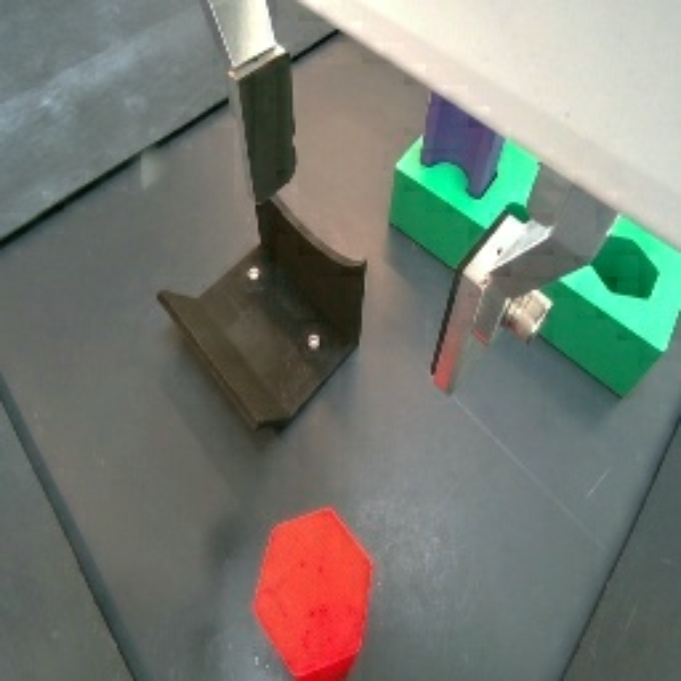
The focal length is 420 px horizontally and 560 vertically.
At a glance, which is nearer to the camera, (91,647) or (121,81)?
(91,647)

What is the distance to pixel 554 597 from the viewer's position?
262mm

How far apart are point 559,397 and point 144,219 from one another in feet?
1.285

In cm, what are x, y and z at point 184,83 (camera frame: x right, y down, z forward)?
(-16.6, -21.7, 46.3)

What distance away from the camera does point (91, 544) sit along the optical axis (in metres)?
0.274

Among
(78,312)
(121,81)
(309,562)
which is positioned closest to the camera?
(309,562)

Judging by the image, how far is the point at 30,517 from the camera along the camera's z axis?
0.261m

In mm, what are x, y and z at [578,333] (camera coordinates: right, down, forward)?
(192, -4, 323)

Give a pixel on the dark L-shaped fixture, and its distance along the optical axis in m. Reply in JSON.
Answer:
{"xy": [270, 328], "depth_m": 0.343}

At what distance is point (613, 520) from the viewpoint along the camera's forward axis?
0.282 metres

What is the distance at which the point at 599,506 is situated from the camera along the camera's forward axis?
0.287 meters

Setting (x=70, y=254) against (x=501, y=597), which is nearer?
(x=501, y=597)

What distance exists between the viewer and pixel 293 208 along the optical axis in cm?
41.4

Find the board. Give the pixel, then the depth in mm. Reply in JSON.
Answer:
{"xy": [599, 317], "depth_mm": 303}

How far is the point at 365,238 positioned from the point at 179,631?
0.927 feet

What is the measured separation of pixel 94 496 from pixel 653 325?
405mm

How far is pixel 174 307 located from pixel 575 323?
308 mm

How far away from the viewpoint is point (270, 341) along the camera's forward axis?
337 mm

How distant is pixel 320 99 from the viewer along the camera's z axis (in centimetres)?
49.5
